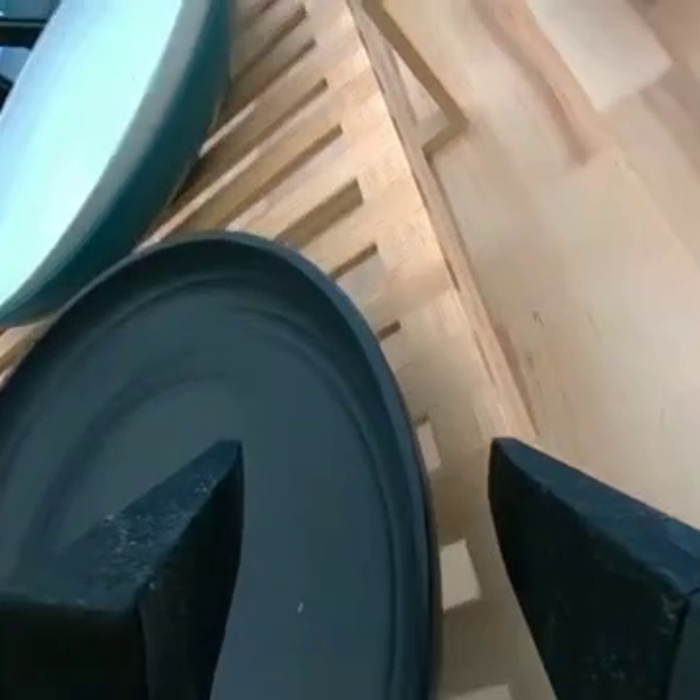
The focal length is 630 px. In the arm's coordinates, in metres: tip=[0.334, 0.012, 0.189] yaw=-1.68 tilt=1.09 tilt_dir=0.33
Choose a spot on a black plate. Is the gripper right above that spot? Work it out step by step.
Black plate: pixel (212, 349)
Spot straight below the gripper: (448, 498)
Error right in the picture ≈ -0.064 m
Error up in the picture ≈ 0.056 m
Picture right, in the arm's axes = (cos(yaw), sin(yaw)) = (cos(-1.68), sin(-1.68)) = (-0.109, -0.994)
Picture up, in the arm's axes = (-sin(yaw), cos(yaw)) = (0.994, -0.109)
Move = error right · picture right + error up · picture up = -0.064 · (-0.109, -0.994) + 0.056 · (0.994, -0.109) = (0.063, 0.058) m
Target = tip + move = (0.334, 0.012) + (0.063, 0.058) = (0.397, 0.070) m
Length of the move = √(0.063² + 0.058²) = 0.086 m
Lined up (within 0.02 m)? 0.086 ≥ 0.02, so no
